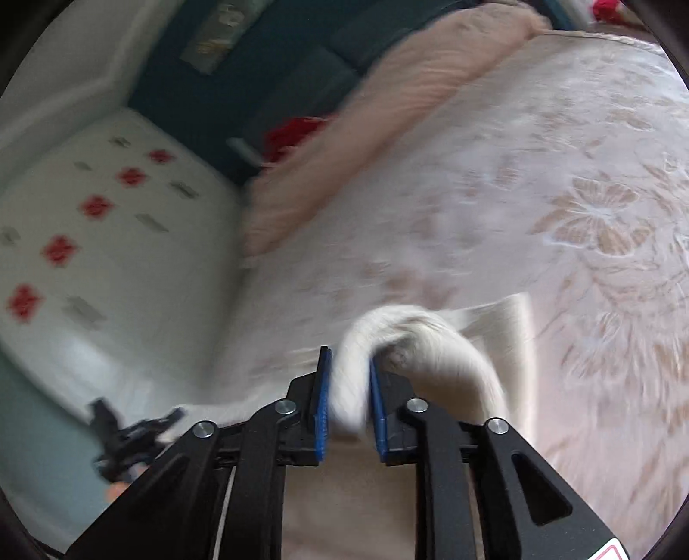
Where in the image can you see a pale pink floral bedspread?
(560, 193)

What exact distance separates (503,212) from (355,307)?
10.58 inches

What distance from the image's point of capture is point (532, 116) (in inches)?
13.04

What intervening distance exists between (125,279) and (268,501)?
65.35 inches

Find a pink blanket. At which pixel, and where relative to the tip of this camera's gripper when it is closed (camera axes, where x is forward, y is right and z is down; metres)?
(387, 108), offset (0.615, 0.145, -0.632)

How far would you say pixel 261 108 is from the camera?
1.50m

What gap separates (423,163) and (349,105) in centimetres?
67.1

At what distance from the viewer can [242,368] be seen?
25.54 inches

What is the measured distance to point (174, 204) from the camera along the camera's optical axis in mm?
1581

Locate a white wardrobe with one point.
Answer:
(108,241)

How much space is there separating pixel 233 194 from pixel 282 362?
201.2 centimetres

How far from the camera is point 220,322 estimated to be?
5.087 feet

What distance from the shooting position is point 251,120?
156.9cm

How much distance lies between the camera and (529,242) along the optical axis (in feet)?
0.80

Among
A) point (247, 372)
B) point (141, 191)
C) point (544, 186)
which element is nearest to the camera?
point (544, 186)

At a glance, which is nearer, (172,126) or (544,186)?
(544,186)

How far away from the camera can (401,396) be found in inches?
3.43

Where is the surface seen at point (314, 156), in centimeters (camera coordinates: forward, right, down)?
(89.4, -11.3, -47.4)

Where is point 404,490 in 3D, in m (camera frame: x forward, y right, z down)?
(0.181, 0.054, 0.187)

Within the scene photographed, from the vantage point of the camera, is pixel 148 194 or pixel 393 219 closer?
pixel 393 219
